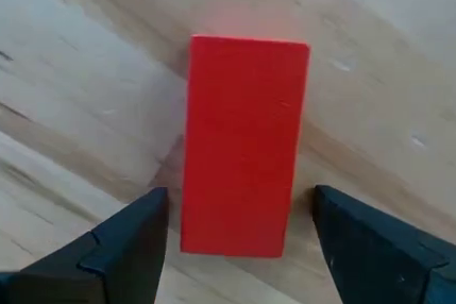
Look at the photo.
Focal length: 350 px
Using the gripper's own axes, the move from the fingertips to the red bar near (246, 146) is 0 centimetres to the left, 2 centimetres up and 1 centimetre back.
